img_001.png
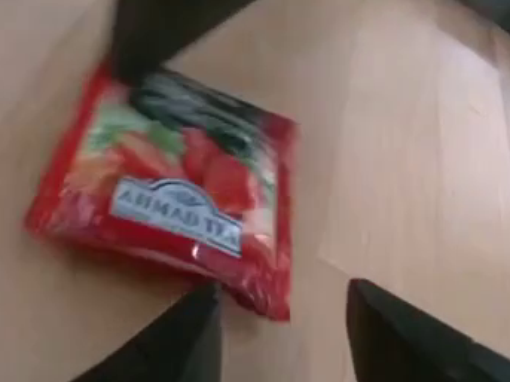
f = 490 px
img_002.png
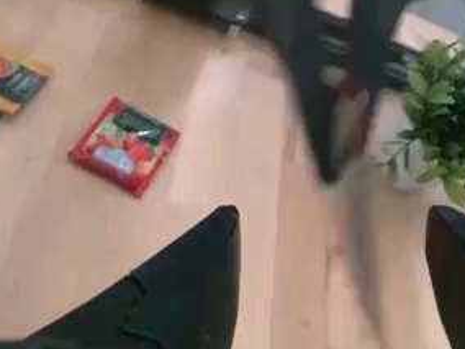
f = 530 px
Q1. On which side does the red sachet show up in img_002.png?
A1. left

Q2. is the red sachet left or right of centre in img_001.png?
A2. left

